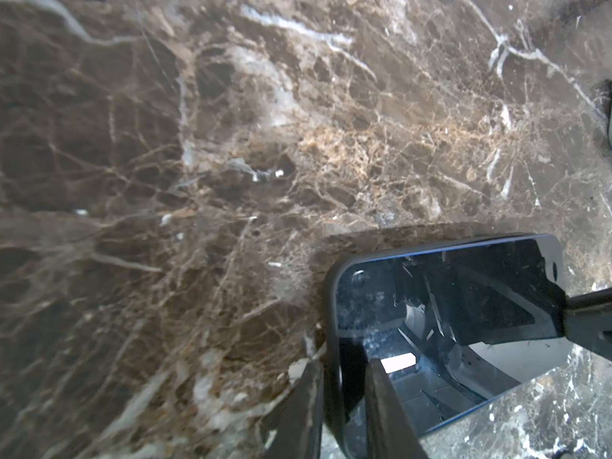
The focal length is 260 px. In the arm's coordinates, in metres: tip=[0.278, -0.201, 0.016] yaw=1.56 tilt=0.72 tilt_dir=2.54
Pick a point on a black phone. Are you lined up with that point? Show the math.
Black phone: at (449, 310)
Where the gripper would land if lowered vertically: (340, 377)
Gap right in the picture ≈ 0.055 m
Gap up in the picture ≈ 0.019 m
Picture right, in the arm's axes = (cos(yaw), sin(yaw)) = (cos(1.56), sin(1.56)) = (0.011, 1.000)
Picture up, in the arm's axes = (-sin(yaw), cos(yaw)) = (-1.000, 0.011)
Move = gap right × picture right + gap up × picture up = 0.055 × (0.011, 1.000) + 0.019 × (-1.000, 0.011) = (-0.018, 0.055) m
Goal = tip + move = (0.278, -0.201) + (-0.018, 0.055) = (0.260, -0.146) m
Distance to move = √((-0.018)² + 0.055²) = 0.058 m
Lined up (within 0.02 m)? 0.058 ≥ 0.02, so no
